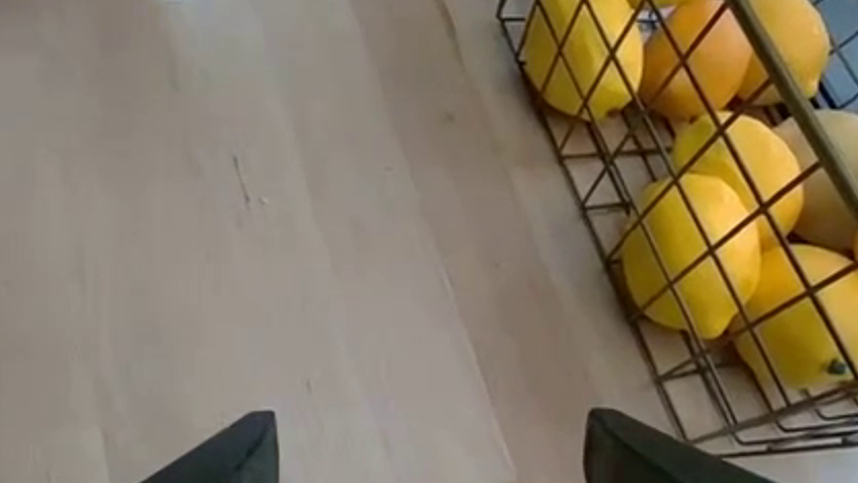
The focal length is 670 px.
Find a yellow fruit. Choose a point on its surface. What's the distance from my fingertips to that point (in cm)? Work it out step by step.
Where the fingertips would meet: at (427, 451), depth ≈ 10.9 cm
Yellow fruit: at (711, 204), depth ≈ 26.7 cm
Ahead = object depth − fingertip depth = 26.7 − 10.9 = 15.8 cm
Right of the fingertips ≈ 13.0 cm
Down from the fingertips ≈ -7.2 cm
Straight-line distance = √(ahead² + right² + down²) = √(15.8² + 13.0² + (-7.2)²) = 21.7 cm
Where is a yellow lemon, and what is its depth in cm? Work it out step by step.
Pixel: (588, 77)
Edge pixels: (522, 48), (641, 48)
Size in the image = 641 − 522 = 119 px
Physical size ≈ 5.4 cm
Depth = focal length × physical size ÷ size in the image = 670 × 5.4 ÷ 119 = 30.4 cm
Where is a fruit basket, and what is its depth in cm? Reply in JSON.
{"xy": [824, 366], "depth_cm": 26.3}
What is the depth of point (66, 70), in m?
0.27
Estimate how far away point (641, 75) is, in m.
0.31
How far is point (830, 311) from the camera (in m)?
0.26
